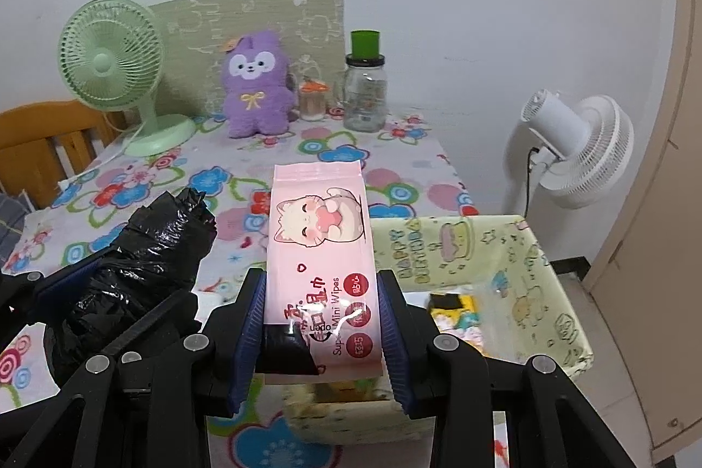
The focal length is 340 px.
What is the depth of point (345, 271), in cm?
11.4
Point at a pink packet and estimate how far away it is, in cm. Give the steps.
Location: (321, 292)
Edge pixels: (267, 274), (375, 271)
Apparent span = √((375 − 267)² + (274 − 271)²) = 108 px
True span ≈ 3.8 cm
Depth = focal length × true span / apparent span = 340 × 3.8 / 108 = 12.0 cm
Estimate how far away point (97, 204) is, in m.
0.468
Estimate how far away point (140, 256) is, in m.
0.124
